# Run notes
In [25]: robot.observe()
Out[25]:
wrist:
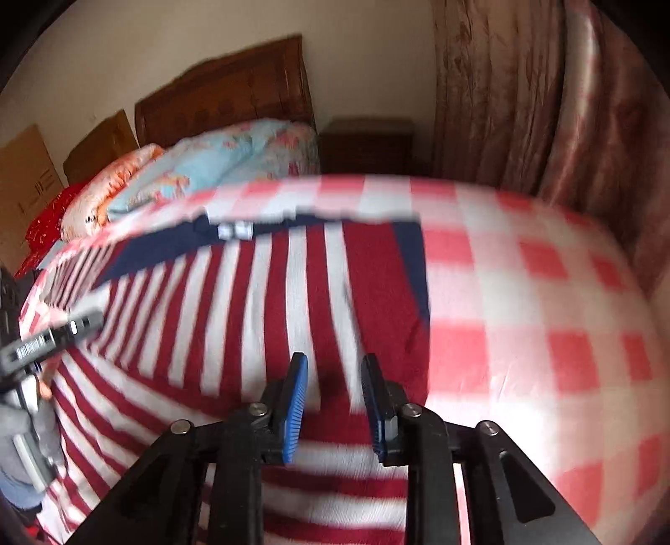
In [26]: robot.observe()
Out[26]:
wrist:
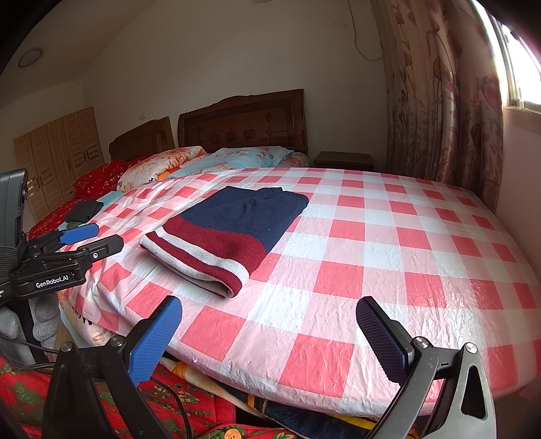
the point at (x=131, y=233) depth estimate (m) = 0.413
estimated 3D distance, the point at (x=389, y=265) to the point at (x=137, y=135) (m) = 3.286
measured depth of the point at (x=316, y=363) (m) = 0.156
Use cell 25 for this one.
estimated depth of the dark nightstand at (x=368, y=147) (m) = 1.129
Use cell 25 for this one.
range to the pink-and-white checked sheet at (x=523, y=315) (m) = 0.161
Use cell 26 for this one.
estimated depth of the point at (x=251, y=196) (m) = 0.397
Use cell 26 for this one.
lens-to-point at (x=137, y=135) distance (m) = 2.315
